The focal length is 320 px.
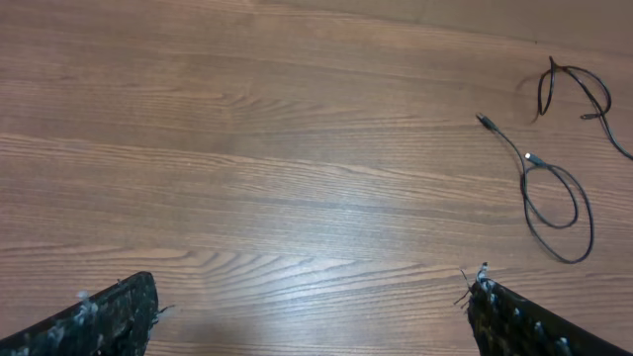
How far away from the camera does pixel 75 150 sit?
50.3cm

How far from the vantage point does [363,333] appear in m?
0.47

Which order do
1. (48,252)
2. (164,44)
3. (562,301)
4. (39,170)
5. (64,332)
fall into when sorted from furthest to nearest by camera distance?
1. (164,44)
2. (562,301)
3. (39,170)
4. (48,252)
5. (64,332)

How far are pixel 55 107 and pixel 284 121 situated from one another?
1.238 ft

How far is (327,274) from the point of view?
0.49 m

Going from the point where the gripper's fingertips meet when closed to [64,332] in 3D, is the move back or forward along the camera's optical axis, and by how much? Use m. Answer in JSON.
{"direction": "back", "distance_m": 0.033}

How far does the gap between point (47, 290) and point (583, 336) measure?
0.56 metres

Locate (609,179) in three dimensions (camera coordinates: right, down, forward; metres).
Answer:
(0.586, 0.001, 0.638)

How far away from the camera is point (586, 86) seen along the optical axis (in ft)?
2.40

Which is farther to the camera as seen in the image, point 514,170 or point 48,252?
point 514,170

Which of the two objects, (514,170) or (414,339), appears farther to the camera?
(514,170)

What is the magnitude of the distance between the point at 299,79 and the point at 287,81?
2.4 centimetres

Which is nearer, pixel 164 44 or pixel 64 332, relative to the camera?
pixel 64 332

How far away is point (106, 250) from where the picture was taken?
0.46 metres

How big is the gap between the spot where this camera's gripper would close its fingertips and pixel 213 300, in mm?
410

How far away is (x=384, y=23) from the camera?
2.340ft

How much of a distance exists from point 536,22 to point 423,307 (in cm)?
68.9

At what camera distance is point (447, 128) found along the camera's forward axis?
628 millimetres

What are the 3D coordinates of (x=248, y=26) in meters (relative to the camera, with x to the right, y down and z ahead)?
(-0.141, -0.311, 0.652)

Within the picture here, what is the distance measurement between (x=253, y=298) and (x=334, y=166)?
0.814 feet

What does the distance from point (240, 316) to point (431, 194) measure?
0.37 m

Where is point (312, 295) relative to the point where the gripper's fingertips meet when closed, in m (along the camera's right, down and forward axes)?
(-0.008, 0.138, 0.379)

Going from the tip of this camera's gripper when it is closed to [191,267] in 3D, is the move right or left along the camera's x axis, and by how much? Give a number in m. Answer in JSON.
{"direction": "left", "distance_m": 0.182}

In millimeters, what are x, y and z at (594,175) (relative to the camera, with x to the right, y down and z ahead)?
(554, -6, 636)

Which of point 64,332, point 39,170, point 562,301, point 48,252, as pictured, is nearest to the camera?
point 64,332

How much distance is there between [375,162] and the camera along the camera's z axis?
0.57m

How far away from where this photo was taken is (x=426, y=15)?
0.72m
